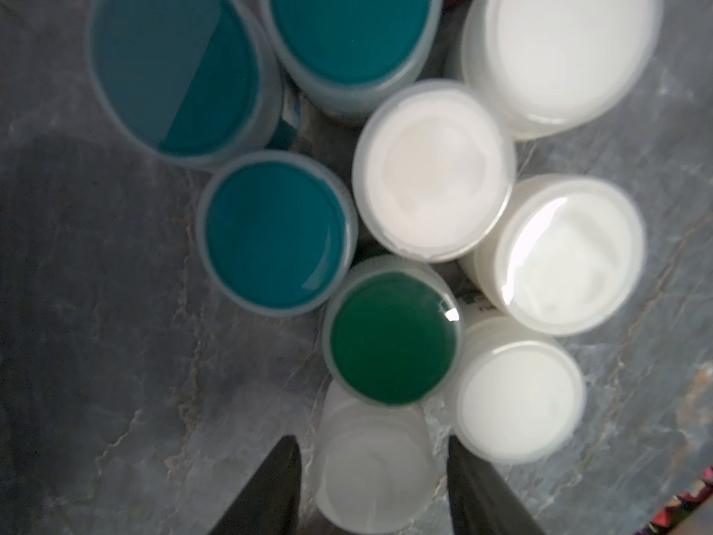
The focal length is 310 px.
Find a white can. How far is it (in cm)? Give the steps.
Pixel: (371, 474)
Endpoints: (314, 449), (437, 484)
Apparent size = √((437 − 314)² + (484 − 449)²) = 128 px
Physical size ≈ 3.4 cm
Depth = focal length × physical size ÷ apparent size = 310 × 3.4 ÷ 128 = 8.2 cm
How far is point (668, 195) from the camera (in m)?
0.10
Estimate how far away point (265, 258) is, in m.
0.07
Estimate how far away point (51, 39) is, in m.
0.09
